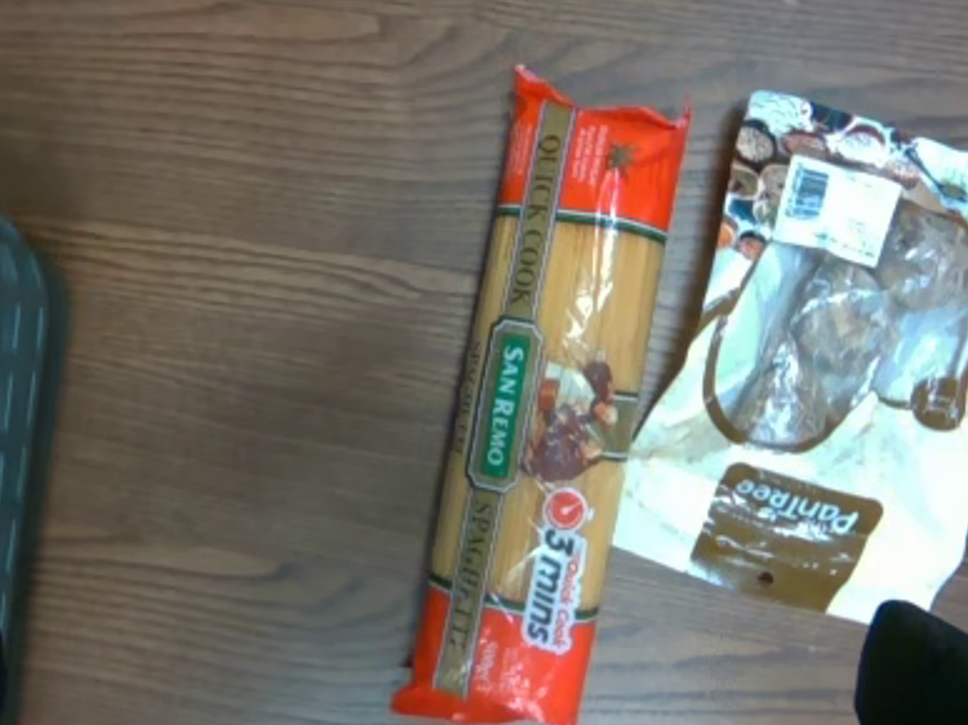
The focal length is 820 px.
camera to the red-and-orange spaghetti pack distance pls ~14.5 inches
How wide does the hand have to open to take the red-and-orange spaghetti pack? ~3.2 inches
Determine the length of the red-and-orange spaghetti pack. ~11.3 inches
